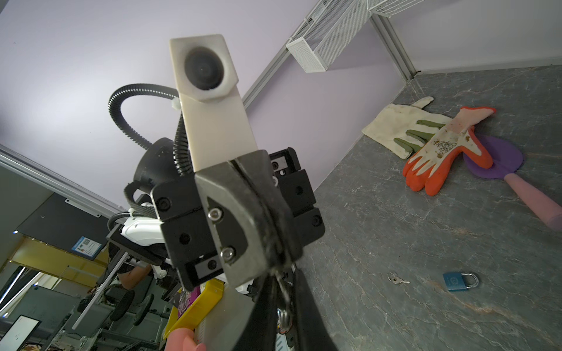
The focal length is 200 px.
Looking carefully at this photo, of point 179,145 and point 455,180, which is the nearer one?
point 179,145

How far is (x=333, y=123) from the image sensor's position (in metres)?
0.73

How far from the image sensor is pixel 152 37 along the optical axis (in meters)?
0.55

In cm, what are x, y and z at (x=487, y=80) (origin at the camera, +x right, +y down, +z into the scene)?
(49.3, -20.0, 47.8)

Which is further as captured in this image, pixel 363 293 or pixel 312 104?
pixel 312 104

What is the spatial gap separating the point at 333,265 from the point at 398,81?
0.66m

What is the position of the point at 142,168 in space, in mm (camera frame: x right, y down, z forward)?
(-130, -1, 180)

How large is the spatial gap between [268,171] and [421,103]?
66.5cm

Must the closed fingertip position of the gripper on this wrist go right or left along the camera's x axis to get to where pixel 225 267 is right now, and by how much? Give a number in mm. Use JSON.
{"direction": "left", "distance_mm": 31}

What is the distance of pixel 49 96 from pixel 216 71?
0.75 meters

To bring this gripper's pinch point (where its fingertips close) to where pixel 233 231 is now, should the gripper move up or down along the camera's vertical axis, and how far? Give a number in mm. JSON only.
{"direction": "up", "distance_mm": 19}

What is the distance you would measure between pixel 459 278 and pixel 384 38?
690 mm

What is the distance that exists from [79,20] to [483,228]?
0.98m

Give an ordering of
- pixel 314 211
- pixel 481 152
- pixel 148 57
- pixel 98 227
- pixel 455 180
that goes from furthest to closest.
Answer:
pixel 98 227 > pixel 148 57 > pixel 455 180 > pixel 481 152 > pixel 314 211

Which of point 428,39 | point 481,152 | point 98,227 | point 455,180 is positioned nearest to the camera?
point 481,152

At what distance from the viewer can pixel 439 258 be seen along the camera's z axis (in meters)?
0.35

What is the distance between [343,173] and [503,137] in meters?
0.38

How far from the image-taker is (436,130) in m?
0.49

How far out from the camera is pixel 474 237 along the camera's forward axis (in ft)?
1.10

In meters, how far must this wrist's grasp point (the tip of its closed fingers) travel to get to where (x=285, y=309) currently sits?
0.03

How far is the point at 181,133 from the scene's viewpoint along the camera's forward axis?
14.4 cm

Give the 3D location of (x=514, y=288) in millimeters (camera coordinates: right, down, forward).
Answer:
(321, 156, 274)

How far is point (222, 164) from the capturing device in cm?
11.1

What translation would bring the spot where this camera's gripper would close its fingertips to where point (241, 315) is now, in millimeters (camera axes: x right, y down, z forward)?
(-139, 401, 555)

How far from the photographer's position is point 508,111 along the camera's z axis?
405 millimetres

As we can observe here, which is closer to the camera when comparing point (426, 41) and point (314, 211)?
point (314, 211)

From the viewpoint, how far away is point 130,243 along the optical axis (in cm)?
35.7
